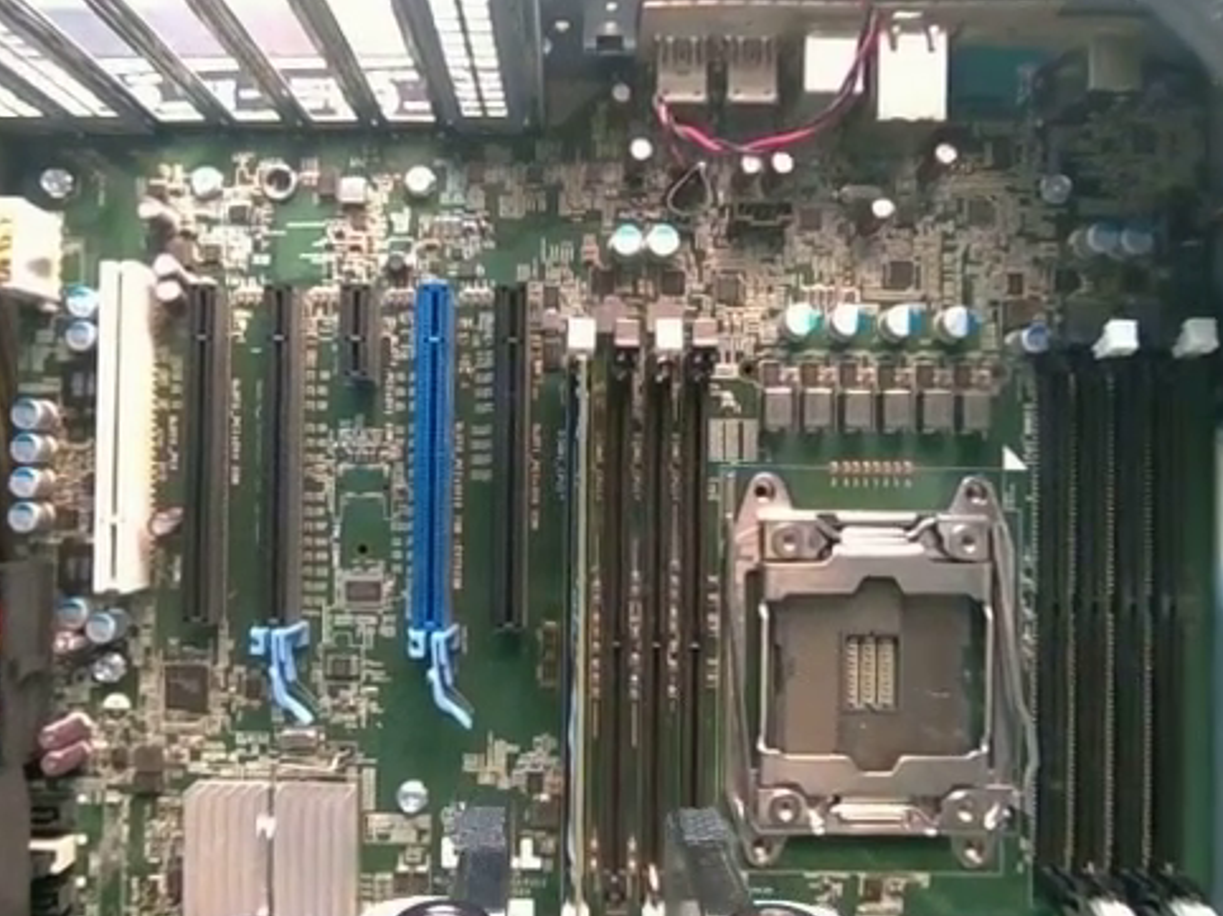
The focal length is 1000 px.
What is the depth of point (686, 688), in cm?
26.7
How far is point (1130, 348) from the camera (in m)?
0.251
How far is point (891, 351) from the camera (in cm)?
27.0
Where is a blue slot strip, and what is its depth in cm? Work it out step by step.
Position in the image: (435, 638)
Edges: (422, 285), (440, 708)
Span in the image = sqrt((440 - 422)**2 + (708 - 285)**2) = 423 px
True span ~ 11.0 cm
Distance from the camera = focal length * true span / span in the image = 1000 * 11.0 / 423 = 26.0 cm
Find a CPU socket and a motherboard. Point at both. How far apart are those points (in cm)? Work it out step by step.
CPU socket: at (876, 668), depth ~ 26.7 cm
Motherboard: at (587, 480), depth ~ 26.9 cm
Difference across the image ~ 9.2 cm
Depth difference = 26.9 - 26.7 = 0.2 cm
Distance = sqrt(difference across the image**2 + depth difference**2) = sqrt(9.2**2 + 0.2**2) = 9.2 cm
